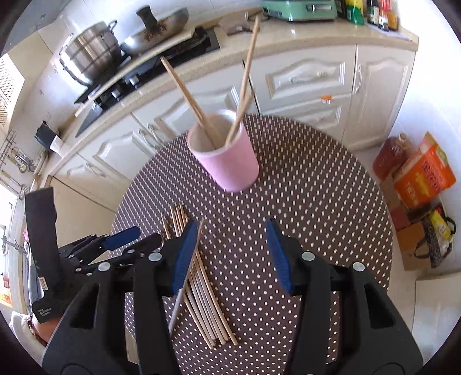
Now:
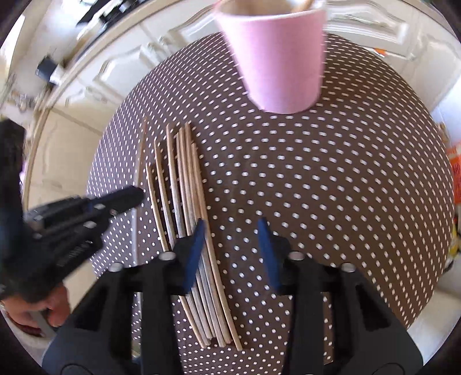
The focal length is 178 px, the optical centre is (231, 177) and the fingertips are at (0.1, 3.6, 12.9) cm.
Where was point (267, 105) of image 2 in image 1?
[226, 189]
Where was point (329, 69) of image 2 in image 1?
[269, 148]
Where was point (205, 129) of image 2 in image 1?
[192, 206]
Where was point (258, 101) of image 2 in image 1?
[221, 186]
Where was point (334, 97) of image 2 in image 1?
[271, 172]
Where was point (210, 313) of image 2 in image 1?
[211, 319]
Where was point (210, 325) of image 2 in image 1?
[212, 328]
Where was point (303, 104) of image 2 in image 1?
[248, 183]
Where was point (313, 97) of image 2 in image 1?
[254, 177]
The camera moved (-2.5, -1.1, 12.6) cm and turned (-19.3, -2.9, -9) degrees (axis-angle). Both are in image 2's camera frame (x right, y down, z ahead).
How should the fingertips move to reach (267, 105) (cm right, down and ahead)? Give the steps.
In image 1: (226, 189)
Lens distortion: too large to triangulate
Depth ≈ 16.3 cm
Right of the camera ≈ 3.5 cm
Down from the camera ≈ -7.1 cm
From the fingertips = (right, down, depth) - fingertips = (3.5, -7.1, 16.3) - (0.1, 3.6, 12.9) = (3.4, -10.7, 3.4) cm
If I closed now, would that point be between the fingertips? no
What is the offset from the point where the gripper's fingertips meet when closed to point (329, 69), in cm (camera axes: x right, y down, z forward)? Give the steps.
In image 1: (269, 148)
Lens distortion: too large to triangulate
Depth ≈ 16.4 cm
Right of the camera ≈ 12.0 cm
Down from the camera ≈ -13.4 cm
From the fingertips = (right, down, depth) - fingertips = (12.0, -13.4, 16.4) - (0.1, 3.6, 12.9) = (11.9, -17.0, 3.5) cm
If I closed now, would that point be between the fingertips? no
